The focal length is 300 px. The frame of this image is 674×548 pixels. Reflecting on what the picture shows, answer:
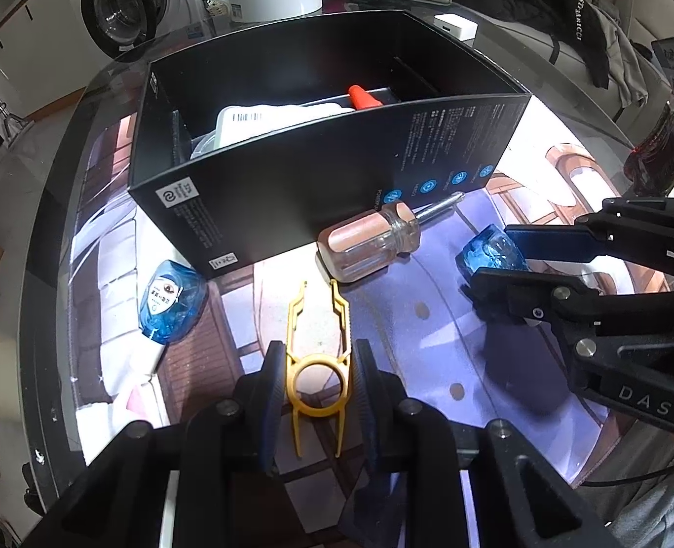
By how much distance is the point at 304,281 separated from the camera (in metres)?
0.142

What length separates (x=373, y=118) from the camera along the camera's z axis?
90mm

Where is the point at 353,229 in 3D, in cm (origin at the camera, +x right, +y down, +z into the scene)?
(0.7, -1.9, 12.6)

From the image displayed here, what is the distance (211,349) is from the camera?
12.8cm

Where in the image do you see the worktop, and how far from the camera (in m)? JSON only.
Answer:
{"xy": [421, 338], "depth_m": 0.132}

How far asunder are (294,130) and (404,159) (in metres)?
0.052

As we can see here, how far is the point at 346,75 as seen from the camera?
18.4 centimetres

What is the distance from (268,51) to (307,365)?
18.0 centimetres

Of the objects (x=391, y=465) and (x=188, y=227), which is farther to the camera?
(x=188, y=227)

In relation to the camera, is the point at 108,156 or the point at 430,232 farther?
the point at 108,156

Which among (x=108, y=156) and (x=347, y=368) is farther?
(x=108, y=156)

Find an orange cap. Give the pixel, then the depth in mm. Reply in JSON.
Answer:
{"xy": [364, 96], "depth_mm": 175}

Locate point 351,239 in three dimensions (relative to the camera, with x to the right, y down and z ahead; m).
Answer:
(0.006, -0.014, 0.124)

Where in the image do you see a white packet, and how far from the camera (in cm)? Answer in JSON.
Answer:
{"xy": [273, 116], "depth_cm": 13.7}

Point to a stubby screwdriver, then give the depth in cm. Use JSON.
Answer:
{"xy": [371, 244], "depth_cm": 12.7}

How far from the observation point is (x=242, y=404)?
0.251 feet

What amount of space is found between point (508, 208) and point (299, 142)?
0.462ft

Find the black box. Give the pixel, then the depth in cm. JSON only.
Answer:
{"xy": [322, 165], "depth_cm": 10.0}

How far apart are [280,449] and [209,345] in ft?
0.187

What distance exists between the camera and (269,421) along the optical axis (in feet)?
0.249

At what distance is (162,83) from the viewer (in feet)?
0.435

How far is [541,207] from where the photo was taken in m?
0.165
